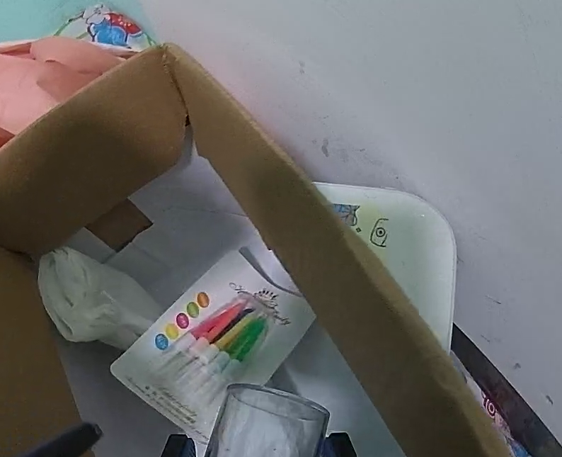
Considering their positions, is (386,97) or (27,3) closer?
(386,97)

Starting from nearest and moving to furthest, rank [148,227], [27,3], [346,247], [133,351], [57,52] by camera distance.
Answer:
[346,247] < [133,351] < [148,227] < [57,52] < [27,3]

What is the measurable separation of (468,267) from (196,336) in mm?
206

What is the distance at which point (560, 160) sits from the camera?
181 millimetres

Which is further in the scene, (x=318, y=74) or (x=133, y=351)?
(x=318, y=74)

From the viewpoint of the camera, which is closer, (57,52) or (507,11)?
(507,11)

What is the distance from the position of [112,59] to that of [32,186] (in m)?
0.261

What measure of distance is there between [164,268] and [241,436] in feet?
0.521

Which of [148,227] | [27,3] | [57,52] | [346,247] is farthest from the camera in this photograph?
[27,3]

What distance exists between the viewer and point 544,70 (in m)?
0.161

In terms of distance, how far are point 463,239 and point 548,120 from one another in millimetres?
134

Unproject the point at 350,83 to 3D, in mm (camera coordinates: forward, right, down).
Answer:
(302, 50, -106)

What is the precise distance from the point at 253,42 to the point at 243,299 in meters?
0.247

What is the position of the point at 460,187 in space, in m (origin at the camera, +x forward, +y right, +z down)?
(0.268, 0.116, -0.031)

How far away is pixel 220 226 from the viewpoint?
278 millimetres

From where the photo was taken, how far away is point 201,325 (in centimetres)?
22.7

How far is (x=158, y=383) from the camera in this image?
7.99 inches

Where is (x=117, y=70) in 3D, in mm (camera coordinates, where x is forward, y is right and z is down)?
(194, -77, -81)

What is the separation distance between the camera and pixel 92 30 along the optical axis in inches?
22.08

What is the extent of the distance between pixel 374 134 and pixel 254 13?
14.5 cm

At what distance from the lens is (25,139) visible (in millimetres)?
186

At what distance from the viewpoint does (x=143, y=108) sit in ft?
0.706

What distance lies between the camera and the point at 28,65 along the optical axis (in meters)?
0.350
